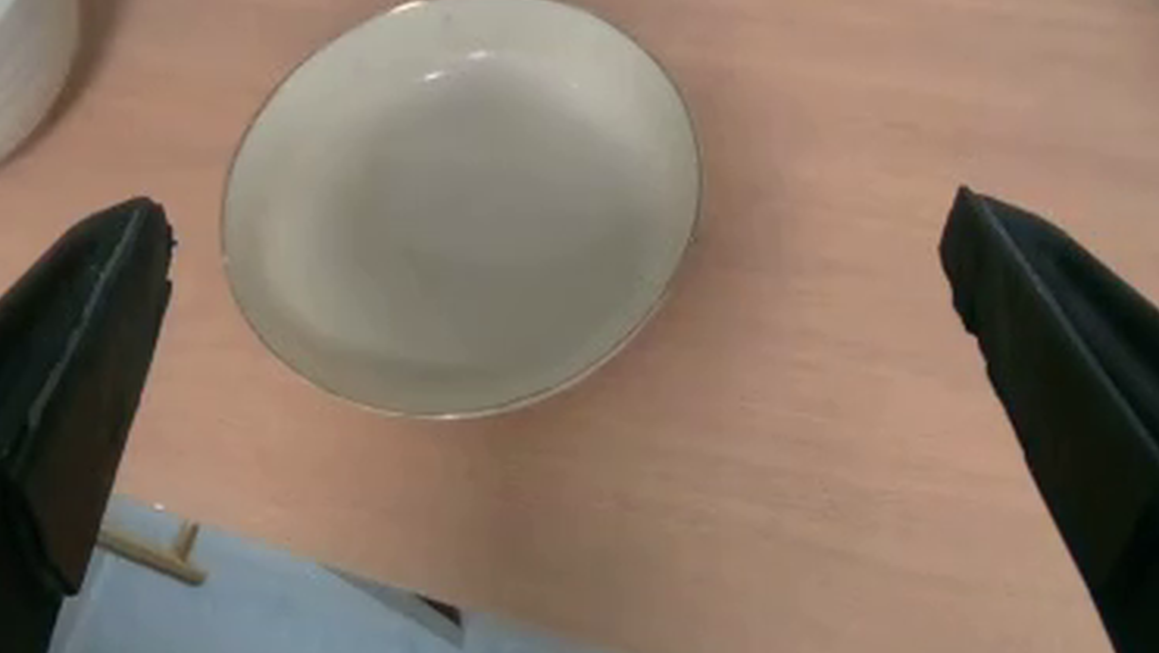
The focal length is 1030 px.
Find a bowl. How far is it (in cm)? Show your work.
Pixel: (460, 217)
Edges: (226, 206), (698, 206)
Size in pixels = 698 - 226 = 472 px
Real size ≈ 14.8 cm
Depth = focal length * real size / size in pixels = 1030 * 14.8 / 472 = 32.3 cm
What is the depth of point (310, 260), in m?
0.322
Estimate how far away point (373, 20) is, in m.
0.350
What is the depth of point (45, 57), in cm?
33.3
